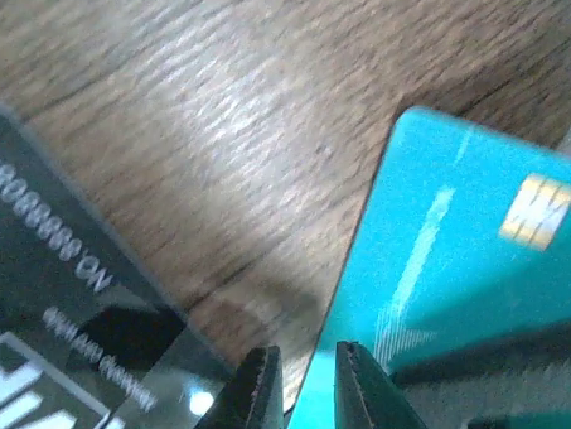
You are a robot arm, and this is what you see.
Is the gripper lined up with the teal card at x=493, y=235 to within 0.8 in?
No
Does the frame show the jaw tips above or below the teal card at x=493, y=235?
Below
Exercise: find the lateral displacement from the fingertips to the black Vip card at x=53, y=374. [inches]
1.5 in left
